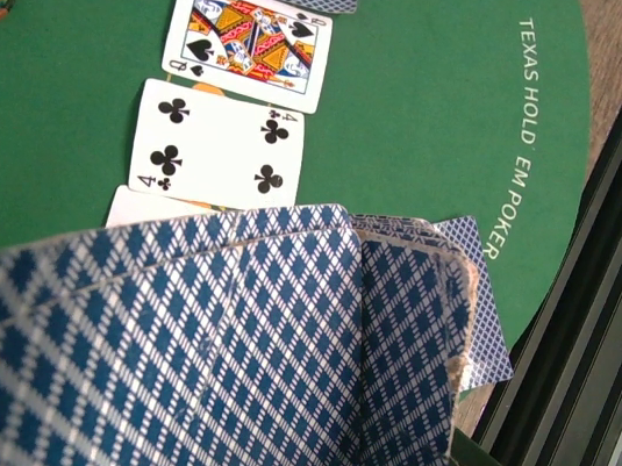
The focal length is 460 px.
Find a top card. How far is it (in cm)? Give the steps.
Pixel: (243, 42)
Opposite edges: (172, 20), (324, 65)
Size in the image = √((324 - 172)² + (65 - 20)²) = 159 px
Physical size ≈ 8.5 cm
Depth = focal length · physical size / size in the image = 460 · 8.5 / 159 = 24.6 cm
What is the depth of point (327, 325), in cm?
6.8
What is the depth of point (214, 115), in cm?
23.7
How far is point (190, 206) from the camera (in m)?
0.232
